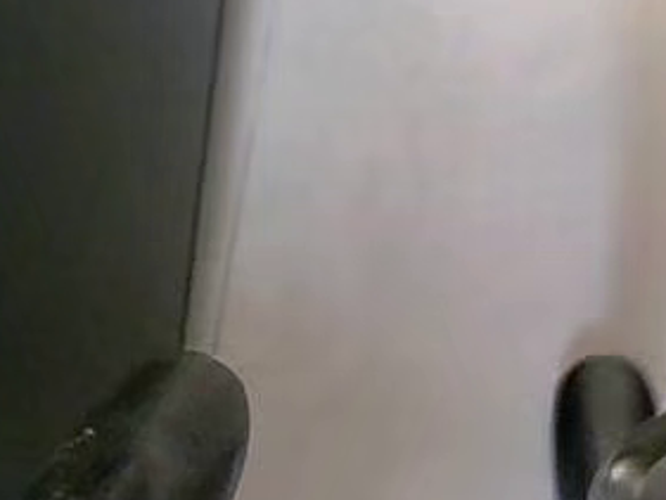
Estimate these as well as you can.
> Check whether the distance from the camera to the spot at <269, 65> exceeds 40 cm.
yes
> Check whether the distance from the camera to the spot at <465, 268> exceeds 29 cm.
yes
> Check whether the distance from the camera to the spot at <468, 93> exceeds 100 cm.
no
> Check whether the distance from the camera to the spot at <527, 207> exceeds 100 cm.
no
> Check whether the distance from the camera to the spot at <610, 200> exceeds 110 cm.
no
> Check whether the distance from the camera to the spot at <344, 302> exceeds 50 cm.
yes
